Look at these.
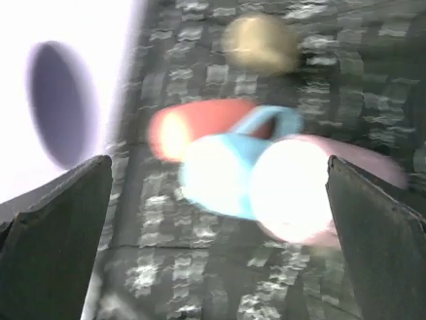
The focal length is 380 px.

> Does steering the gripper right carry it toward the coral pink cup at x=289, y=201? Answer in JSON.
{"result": true}
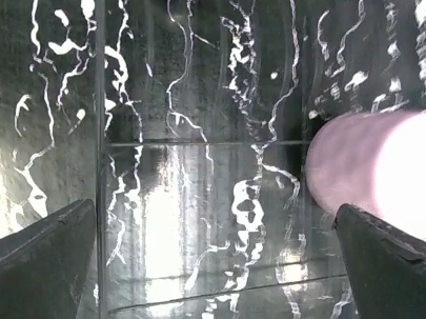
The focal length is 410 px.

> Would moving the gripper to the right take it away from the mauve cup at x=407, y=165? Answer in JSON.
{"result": false}
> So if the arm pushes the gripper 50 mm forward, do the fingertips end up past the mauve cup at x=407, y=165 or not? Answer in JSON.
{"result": false}
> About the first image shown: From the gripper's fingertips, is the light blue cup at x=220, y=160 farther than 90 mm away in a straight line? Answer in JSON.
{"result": true}
